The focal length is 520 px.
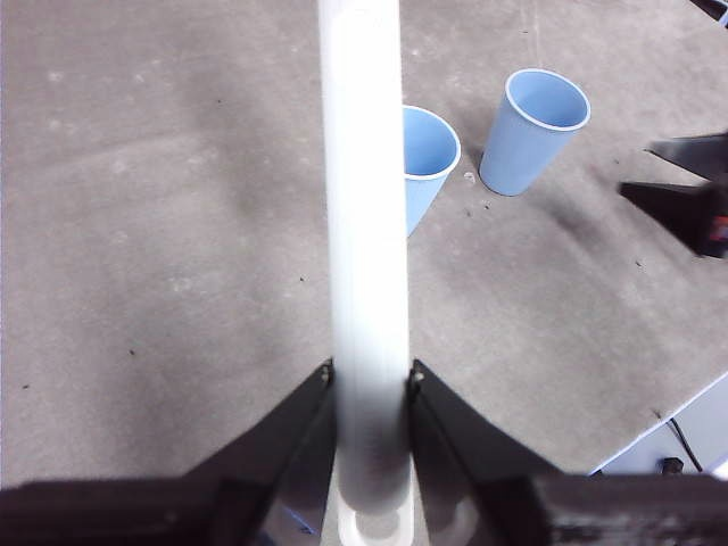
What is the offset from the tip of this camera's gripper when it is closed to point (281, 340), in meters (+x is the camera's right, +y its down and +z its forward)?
(-0.075, 0.028, 0.290)

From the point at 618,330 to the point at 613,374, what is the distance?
4.8 centimetres

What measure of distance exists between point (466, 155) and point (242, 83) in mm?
261

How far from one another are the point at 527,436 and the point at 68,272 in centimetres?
39.4

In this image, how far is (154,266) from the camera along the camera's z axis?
0.437 metres

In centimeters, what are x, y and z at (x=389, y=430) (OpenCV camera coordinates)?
(0.4, 3.5, 11.7)

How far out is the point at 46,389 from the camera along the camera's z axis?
14.63 inches

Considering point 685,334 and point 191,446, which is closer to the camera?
point 191,446

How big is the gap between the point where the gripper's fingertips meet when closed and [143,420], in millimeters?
301

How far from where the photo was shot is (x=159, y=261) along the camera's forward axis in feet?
1.446

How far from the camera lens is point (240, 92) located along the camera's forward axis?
0.566m

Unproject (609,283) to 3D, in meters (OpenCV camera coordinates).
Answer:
(0.235, 0.010, 0.516)

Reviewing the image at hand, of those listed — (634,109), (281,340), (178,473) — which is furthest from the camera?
(634,109)

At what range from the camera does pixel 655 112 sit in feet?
2.241

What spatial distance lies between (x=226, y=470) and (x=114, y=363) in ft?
1.166

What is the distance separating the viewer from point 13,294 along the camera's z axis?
404mm

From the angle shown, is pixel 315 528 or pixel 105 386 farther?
pixel 105 386

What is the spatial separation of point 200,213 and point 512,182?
31.0 centimetres

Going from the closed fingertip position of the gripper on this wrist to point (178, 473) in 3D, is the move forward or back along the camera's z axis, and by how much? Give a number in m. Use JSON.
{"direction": "forward", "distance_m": 0.225}

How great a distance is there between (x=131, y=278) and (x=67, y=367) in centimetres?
8.4

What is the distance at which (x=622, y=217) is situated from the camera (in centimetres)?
56.9

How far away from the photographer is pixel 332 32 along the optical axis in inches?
4.35

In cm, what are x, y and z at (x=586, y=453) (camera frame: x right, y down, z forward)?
(17.3, 14.5, 41.9)

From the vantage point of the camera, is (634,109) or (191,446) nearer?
(191,446)

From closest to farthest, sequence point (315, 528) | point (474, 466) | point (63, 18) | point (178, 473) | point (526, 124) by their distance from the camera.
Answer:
point (474, 466) → point (315, 528) → point (178, 473) → point (526, 124) → point (63, 18)

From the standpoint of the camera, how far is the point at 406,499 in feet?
0.402

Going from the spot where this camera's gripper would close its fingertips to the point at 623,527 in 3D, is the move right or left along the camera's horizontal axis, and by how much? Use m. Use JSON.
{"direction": "right", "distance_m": 0.025}
